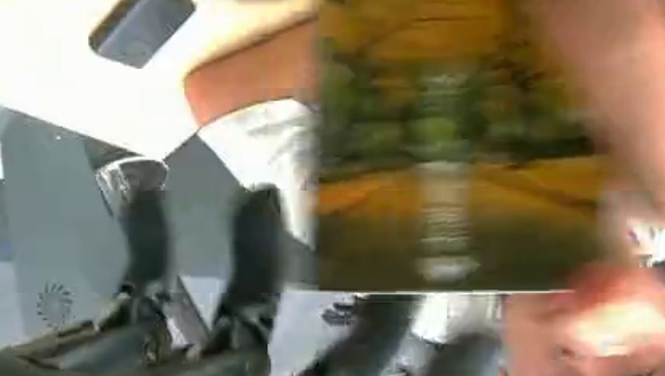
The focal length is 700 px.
**nearer the camera? the point at (212, 84) or the point at (5, 37)**
The point at (5, 37)

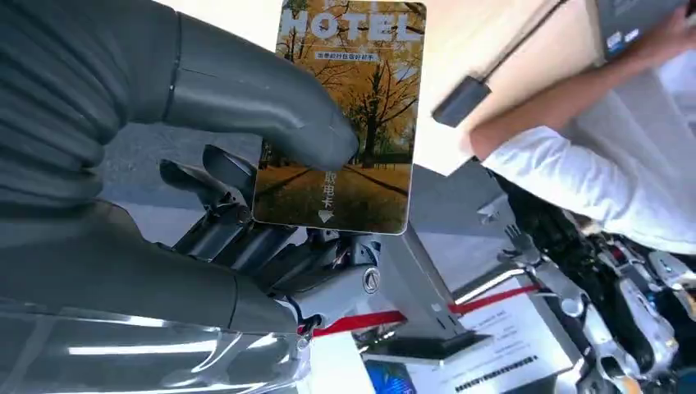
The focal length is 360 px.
**nearer the camera? the point at (446, 24) or the point at (553, 51)**
The point at (446, 24)

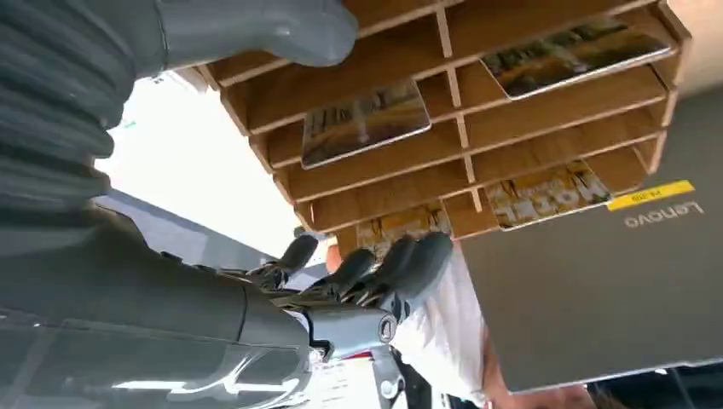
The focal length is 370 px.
**nearer the camera? the point at (373, 161) or the point at (395, 360)**
The point at (373, 161)

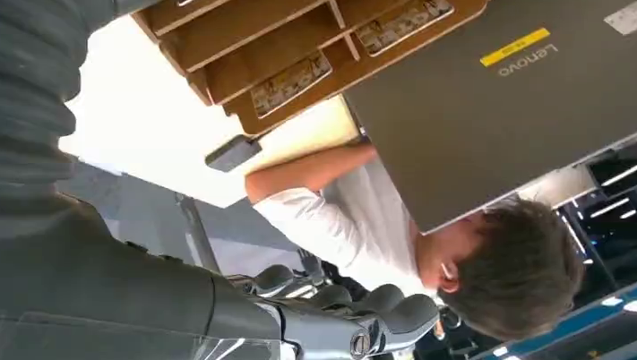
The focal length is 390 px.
**nearer the camera? the point at (341, 152) or the wooden slotted rack located at (314, 39)**
The wooden slotted rack located at (314, 39)

